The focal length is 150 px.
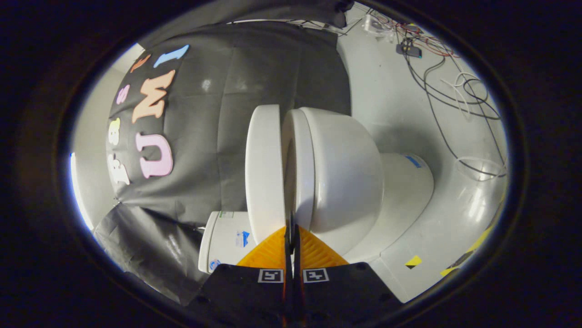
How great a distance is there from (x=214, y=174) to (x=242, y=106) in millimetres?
403

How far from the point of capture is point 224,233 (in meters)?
0.434

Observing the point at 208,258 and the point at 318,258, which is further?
the point at 208,258

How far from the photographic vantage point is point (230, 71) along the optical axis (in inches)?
20.21

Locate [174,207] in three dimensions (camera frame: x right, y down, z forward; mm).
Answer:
(-771, 278, 690)

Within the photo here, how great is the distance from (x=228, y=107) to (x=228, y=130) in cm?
12.7

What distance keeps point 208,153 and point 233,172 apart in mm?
169

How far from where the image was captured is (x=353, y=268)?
61 mm

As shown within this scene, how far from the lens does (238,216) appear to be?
0.523 meters

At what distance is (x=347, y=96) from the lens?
0.651 metres

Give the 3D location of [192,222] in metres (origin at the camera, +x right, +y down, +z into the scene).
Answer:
(-0.647, 0.382, 0.717)

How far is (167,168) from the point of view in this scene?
0.620 metres

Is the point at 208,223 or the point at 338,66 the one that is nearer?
the point at 208,223

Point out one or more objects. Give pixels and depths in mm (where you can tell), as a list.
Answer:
- seat [301,168]
- white floor [454,218]
- black cloth wall [254,68]: 530 mm
- pedestal [407,187]
- bowl [348,177]

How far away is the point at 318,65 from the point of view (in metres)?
0.579

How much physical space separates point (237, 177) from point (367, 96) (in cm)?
75.8

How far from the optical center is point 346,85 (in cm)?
63.3

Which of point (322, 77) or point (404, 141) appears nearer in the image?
point (404, 141)
